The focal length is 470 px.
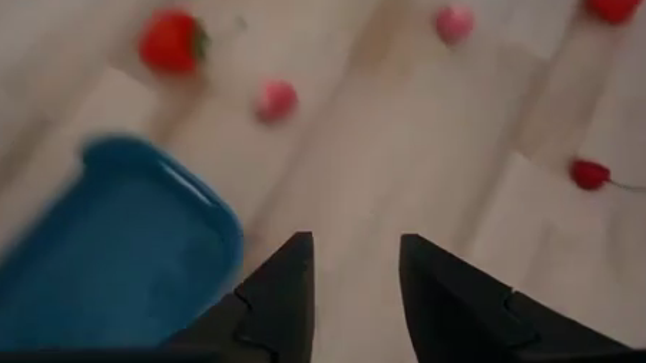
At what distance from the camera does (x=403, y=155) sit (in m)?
0.33

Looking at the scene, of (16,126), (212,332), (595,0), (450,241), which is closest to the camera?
(212,332)

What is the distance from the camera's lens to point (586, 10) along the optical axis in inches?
14.88

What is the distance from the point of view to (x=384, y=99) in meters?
0.33

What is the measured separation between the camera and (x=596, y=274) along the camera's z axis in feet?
1.12

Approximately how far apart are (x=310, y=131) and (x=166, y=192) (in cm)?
10.1

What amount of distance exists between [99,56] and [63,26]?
30 millimetres

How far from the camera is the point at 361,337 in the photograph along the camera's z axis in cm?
30.0

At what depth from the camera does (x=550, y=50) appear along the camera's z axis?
36.5 centimetres

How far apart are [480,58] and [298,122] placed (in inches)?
5.91

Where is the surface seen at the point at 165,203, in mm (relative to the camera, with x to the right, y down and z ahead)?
(-97, 13, 283)

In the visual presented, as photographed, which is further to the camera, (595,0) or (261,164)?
(595,0)

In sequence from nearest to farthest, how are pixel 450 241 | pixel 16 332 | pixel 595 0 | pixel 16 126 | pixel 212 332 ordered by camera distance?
1. pixel 212 332
2. pixel 16 332
3. pixel 16 126
4. pixel 450 241
5. pixel 595 0

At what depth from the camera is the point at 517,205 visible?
338 millimetres

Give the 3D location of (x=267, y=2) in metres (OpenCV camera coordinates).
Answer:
(-0.039, -0.125, 0.322)

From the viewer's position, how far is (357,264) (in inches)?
12.10

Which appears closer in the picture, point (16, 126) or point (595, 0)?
point (16, 126)

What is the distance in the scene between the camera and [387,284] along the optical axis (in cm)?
30.9

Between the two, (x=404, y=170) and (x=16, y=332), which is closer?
(x=16, y=332)

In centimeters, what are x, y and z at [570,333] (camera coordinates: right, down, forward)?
(3.3, 2.0, 6.2)

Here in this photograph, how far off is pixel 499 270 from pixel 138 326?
0.788 feet

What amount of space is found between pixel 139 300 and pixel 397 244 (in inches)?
6.56

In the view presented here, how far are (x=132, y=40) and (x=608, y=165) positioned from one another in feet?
1.18
